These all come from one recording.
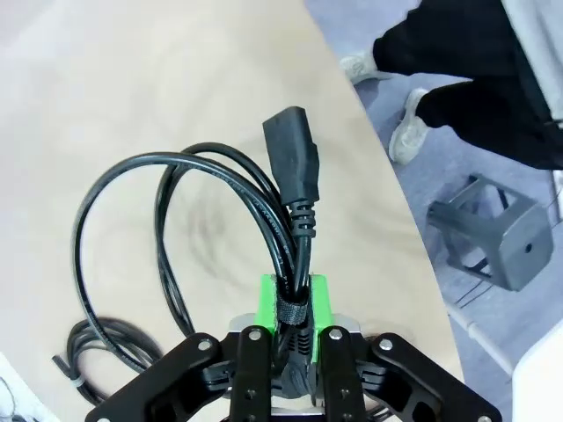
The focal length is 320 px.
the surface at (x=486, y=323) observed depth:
136 cm
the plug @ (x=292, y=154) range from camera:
14 cm
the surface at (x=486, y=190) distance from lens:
118 cm
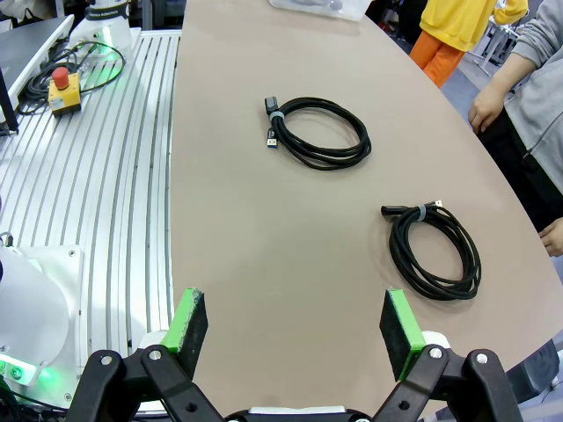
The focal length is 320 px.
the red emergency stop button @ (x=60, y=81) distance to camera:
52 cm
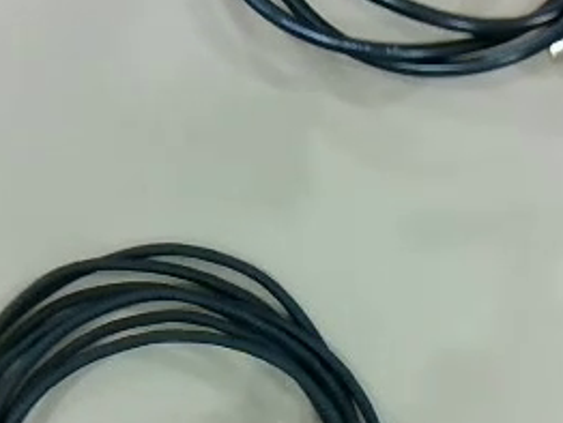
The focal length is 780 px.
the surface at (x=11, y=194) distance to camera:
26 cm
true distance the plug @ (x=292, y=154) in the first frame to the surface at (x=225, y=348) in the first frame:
9 cm
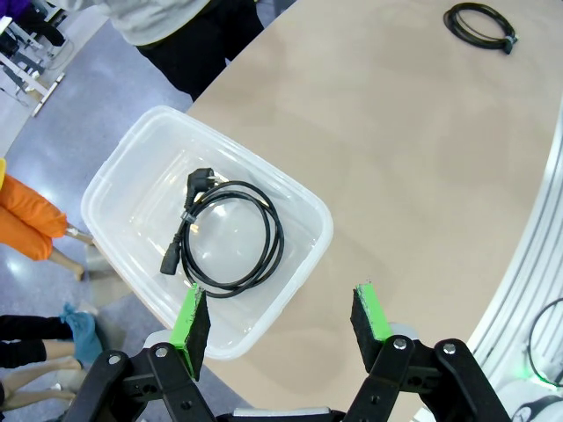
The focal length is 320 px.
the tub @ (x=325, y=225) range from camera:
33 cm
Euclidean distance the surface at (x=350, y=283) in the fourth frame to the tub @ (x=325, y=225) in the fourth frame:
12 cm
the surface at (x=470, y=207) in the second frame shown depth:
44 cm
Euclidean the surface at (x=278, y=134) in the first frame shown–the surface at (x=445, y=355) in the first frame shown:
35 cm
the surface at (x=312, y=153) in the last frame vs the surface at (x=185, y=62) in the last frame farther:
The surface at (x=185, y=62) in the last frame
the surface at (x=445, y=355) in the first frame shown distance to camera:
34 cm
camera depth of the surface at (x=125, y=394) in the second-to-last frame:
26 cm
